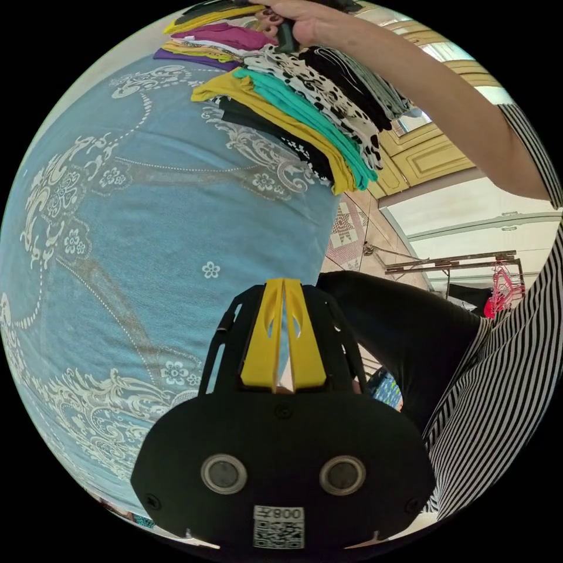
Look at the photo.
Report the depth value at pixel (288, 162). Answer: around 12.1 in
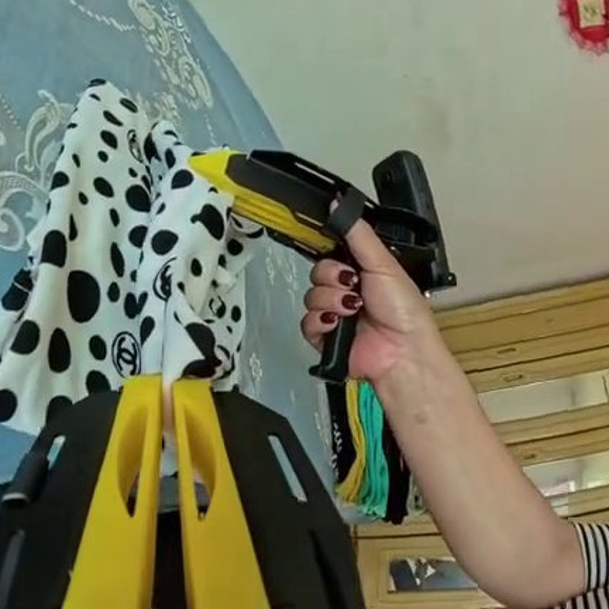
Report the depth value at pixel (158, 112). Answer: around 21.1 in
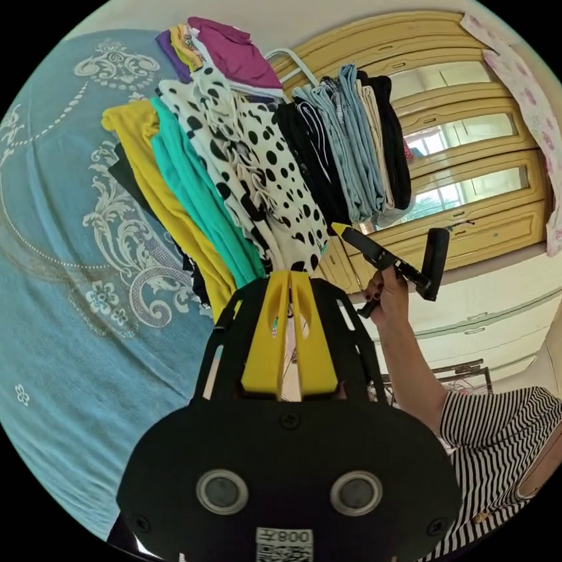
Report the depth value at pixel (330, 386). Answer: around 2.4 in
